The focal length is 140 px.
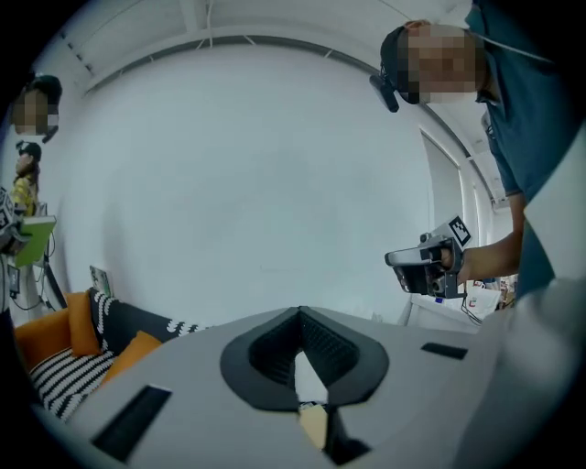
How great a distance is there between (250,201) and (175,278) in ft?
1.567

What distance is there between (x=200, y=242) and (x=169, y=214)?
0.200m

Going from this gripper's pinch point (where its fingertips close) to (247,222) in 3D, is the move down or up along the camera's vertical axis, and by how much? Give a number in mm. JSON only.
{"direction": "up", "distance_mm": 112}

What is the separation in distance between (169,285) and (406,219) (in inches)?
52.10

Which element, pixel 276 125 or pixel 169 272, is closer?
pixel 169 272

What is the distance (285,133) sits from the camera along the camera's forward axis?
0.581 m

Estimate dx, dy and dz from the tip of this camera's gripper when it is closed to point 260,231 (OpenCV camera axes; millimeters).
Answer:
(-152, -75, 449)

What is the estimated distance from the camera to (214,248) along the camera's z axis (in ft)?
1.708

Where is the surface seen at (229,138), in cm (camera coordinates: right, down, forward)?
(-30.9, -45.8, 53.1)

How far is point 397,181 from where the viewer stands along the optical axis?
715 mm

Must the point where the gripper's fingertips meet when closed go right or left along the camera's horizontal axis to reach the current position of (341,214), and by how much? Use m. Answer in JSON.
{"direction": "right", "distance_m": 0.208}

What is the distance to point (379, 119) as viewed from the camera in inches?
27.66

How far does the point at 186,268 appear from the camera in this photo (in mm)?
493

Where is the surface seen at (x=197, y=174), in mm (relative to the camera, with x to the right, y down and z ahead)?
(-433, -274, 505)

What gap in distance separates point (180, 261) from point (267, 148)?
63.2cm

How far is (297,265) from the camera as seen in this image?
1.915ft

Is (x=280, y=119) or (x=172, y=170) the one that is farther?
(x=280, y=119)

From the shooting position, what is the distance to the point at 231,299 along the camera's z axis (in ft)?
1.728

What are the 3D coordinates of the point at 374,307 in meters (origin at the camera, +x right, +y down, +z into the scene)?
(0.439, 0.392, 0.654)

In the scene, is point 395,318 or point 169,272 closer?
point 169,272

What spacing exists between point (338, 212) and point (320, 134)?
0.427 m

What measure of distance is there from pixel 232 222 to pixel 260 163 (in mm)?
286

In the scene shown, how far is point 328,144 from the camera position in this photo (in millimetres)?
624

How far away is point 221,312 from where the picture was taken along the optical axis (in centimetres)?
51.3

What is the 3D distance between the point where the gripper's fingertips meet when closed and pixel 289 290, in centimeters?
50.0
